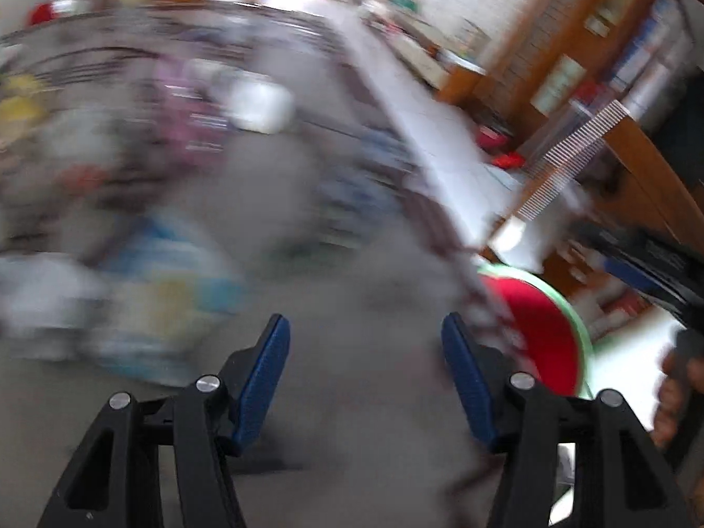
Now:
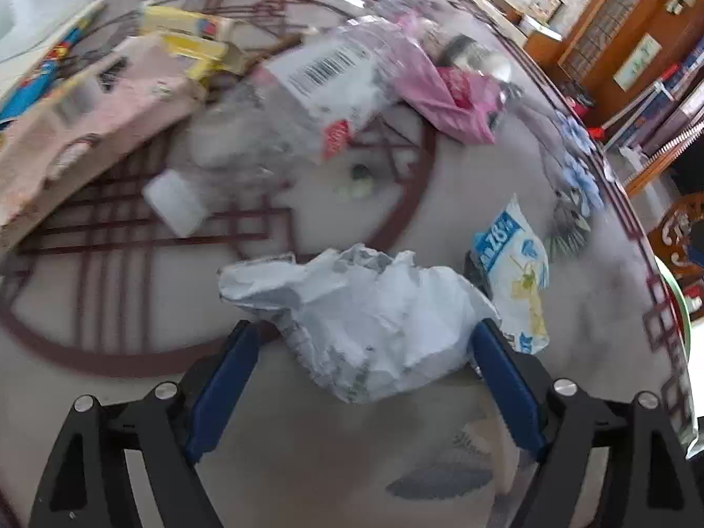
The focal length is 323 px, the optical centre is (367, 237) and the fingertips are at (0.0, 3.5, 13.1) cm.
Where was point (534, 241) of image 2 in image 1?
[193, 251]
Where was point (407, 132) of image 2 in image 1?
[156, 166]
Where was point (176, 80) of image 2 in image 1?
[4, 142]
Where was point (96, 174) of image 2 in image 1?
out of view
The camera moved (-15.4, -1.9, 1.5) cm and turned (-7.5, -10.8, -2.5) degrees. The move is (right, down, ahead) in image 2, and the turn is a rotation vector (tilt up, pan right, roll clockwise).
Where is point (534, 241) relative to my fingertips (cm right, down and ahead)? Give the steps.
Same point in image 1: (193, 251)
Lens distortion: too large to triangulate
Depth by eye ≈ 15.4 cm
Right of the camera ≈ 8.8 cm
Down from the camera ≈ 0.2 cm
From the fingertips = (right, down, depth) − fingertips = (8.8, 0.2, 15.4) − (0.0, 3.5, 13.1) = (8.8, -3.3, 2.3) cm
Between the fingers? no
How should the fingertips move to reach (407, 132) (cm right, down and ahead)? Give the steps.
Same point in image 1: (156, 166)
Lens distortion: too large to triangulate
Depth by eye ≈ 22.0 cm
Right of the camera ≈ 2.9 cm
Down from the camera ≈ -7.6 cm
From the fingertips = (right, down, depth) − fingertips = (2.9, -7.6, 22.0) − (0.0, 3.5, 13.1) = (2.9, -11.1, 8.9) cm
Between the fingers? no
